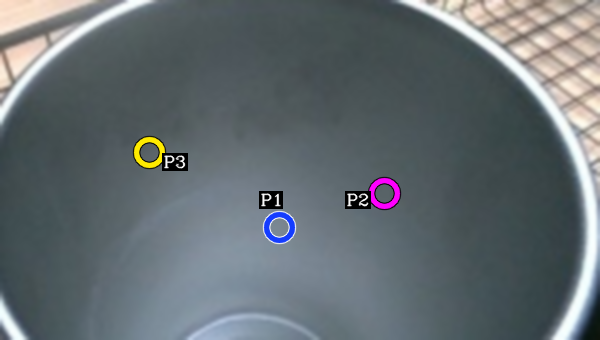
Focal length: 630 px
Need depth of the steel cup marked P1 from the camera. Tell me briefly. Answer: Approximately 16.0 centimetres.
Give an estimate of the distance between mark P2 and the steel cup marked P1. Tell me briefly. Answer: About 3.3 centimetres, straight-line.
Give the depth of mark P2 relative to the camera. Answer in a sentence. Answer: It's 13.8 centimetres away.
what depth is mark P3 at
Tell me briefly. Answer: Looks like 13.0 centimetres.
